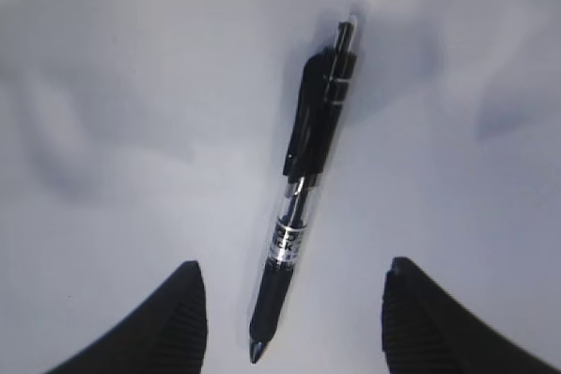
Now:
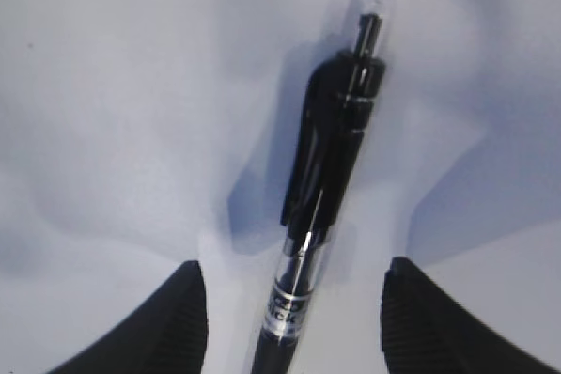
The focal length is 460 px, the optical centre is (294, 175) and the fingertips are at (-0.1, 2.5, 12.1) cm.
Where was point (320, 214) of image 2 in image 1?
[311, 164]
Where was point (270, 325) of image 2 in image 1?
[273, 253]
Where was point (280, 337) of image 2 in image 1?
[280, 262]
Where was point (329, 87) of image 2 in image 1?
[317, 72]
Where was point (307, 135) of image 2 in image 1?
[302, 109]
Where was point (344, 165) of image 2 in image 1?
[327, 128]
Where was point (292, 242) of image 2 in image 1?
[291, 186]
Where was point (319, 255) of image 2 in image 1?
[310, 196]
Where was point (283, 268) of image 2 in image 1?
[283, 209]
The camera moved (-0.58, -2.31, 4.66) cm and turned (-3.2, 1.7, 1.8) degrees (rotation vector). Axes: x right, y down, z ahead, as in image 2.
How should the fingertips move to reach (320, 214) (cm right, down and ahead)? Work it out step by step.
Same point in image 1: (311, 164)
Lens distortion: small
Without the rotation = (311, 164) rotated by (3.2, -1.7, -1.8) degrees = (297, 138)
Shift in y = 138 - 214 = -76 px
Pixels from centre = 138 - 175 = -37 px
Depth = (focal length × move down - pixels from centre × move ahead) / shift = (460 × (-2.31) - (-37) × 4.66) / (-76) = (-1062.6 - (-172.42)) / (-76) = -890.18 / (-76) = 11.7 cm
Right of the camera = (x - centre x) × depth / focal length = (320 - 294) × 11.7 / 460 = 0.7 cm
Down from the camera = (y - centre y) × depth / focal length = (214 - 175) × 11.7 / 460 = 1.0 cm
Offset = (right, down, depth) - fingertips = (0.7, 1.0, 11.7) - (-0.1, 2.5, 12.1) = (0.8, -1.5, -0.4) cm
If I closed now, would that point be between the fingertips? maybe
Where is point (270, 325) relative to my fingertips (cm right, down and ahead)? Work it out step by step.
Same point in image 1: (273, 253)
Lens distortion: small
Without the rotation = (273, 253) rotated by (3.2, -1.7, -1.8) degrees = (262, 228)
Shift in y = 228 - 325 = -97 px
Pixels from centre = 228 - 175 = 53 px
Depth = (focal length × move down - pixels from centre × move ahead) / shift = (460 × (-2.31) - 53 × 4.66) / (-97) = (-1062.6 - 246.98) / (-97) = -1309.58 / (-97) = 13.5 cm
Right of the camera = (x - centre x) × depth / focal length = (270 - 294) × 13.5 / 460 = -0.7 cm
Down from the camera = (y - centre y) × depth / focal length = (325 - 175) × 13.5 / 460 = 4.4 cm
Offset = (right, down, depth) - fingertips = (-0.7, 4.4, 13.5) - (-0.1, 2.5, 12.1) = (-0.6, 1.9, 1.4) cm
If I closed now, would that point be between the fingertips? no
